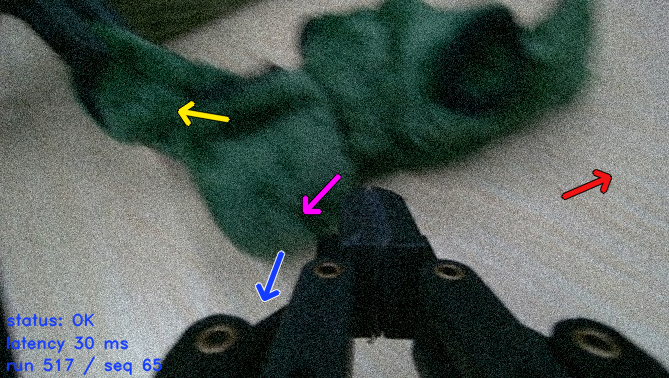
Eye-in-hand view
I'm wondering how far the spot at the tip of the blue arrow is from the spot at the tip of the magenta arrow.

approximately 1.8 in

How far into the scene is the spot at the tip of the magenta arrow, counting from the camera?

approximately 6.3 in

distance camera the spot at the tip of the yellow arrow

approximately 6.9 in

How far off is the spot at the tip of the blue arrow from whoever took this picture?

approximately 6.4 in

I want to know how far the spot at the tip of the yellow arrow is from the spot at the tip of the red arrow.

approximately 9.0 in

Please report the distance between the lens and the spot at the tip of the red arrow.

approximately 7.2 in

